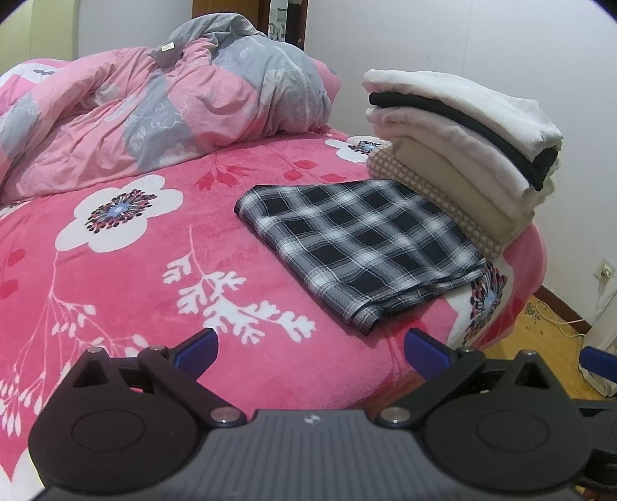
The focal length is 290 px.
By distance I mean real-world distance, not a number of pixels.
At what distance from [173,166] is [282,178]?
0.250 metres

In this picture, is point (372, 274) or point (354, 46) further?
point (354, 46)

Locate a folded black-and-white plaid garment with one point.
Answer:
(359, 247)

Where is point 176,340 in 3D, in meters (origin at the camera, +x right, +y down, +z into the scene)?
(-0.127, 0.072, 0.244)

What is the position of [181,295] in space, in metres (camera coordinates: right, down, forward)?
(-0.139, 0.034, 0.285)

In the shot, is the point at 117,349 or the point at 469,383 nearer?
the point at 469,383

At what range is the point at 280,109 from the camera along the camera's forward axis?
2.108 feet

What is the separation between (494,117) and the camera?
0.842 feet

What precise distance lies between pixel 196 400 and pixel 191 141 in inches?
24.31

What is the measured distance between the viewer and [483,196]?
0.332 meters

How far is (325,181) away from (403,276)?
0.304 m

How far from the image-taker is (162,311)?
10.52 inches

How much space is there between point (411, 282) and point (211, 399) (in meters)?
0.254

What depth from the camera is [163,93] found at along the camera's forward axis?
53.2 cm

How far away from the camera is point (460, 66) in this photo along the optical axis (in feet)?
3.097

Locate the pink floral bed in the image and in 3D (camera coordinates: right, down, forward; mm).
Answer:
(127,278), at (-220, 17, 295)

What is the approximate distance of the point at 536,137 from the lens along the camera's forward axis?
0.235 metres

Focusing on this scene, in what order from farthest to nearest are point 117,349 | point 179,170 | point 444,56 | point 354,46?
point 354,46, point 444,56, point 179,170, point 117,349

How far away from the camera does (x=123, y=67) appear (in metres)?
0.575
